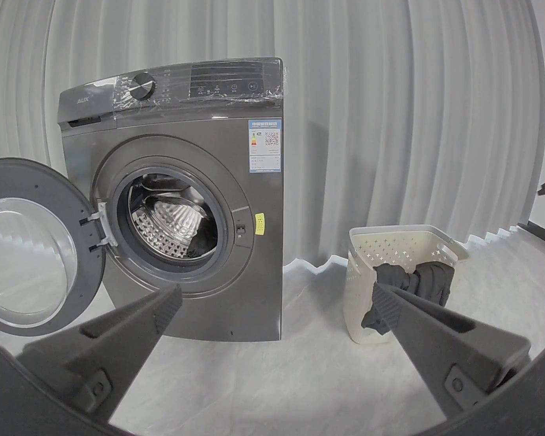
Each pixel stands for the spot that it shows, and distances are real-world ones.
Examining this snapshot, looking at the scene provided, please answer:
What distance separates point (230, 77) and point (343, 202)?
79.1 cm

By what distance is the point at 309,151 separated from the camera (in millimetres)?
863

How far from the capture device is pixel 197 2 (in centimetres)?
55.0

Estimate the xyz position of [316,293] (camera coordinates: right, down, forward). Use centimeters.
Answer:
(19.9, 35.0, 91.8)

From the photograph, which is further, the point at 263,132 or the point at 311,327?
the point at 311,327

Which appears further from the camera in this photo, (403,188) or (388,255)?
(403,188)

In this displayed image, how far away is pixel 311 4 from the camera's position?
0.556 m

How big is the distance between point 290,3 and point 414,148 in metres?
0.846

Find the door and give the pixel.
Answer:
(20, 244)

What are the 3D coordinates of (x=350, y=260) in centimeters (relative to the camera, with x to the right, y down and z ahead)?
(25.5, 14.6, 65.7)

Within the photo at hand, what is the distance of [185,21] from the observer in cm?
56.8

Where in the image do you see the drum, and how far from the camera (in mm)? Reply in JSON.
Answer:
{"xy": [171, 220], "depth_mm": 778}

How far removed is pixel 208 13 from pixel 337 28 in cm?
58.5

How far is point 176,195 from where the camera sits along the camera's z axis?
756mm

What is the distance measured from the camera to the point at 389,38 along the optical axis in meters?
0.584

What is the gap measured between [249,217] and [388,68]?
0.835 m

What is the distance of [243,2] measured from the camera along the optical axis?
0.555 m

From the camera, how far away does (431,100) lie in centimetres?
71.0

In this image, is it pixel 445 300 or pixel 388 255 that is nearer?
pixel 445 300
